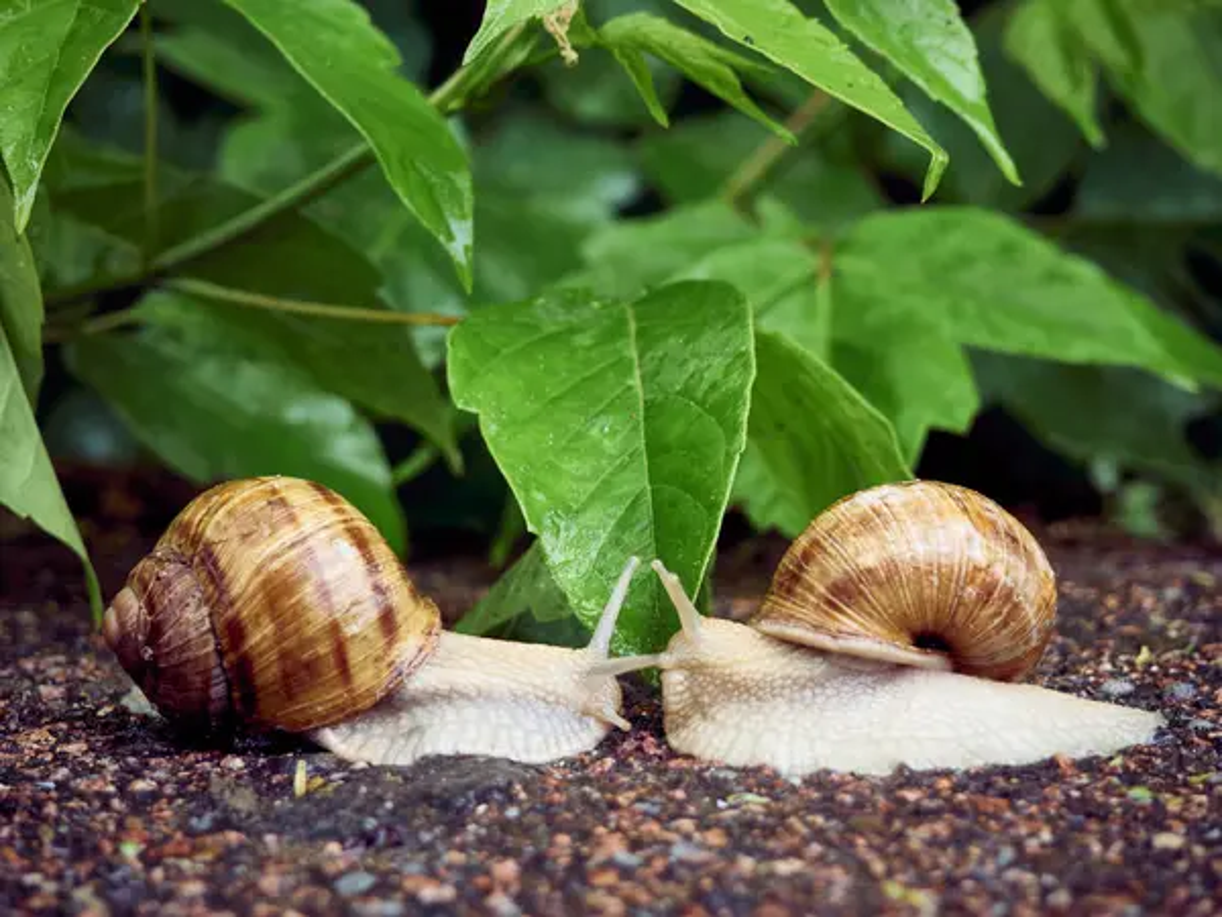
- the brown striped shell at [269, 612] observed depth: 27.3 centimeters
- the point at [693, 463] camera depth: 27.6 centimeters
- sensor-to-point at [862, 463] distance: 30.3 centimeters
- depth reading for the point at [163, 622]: 27.6 centimeters
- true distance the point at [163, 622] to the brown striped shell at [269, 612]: 1.5 centimeters
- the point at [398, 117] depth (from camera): 28.2 centimeters
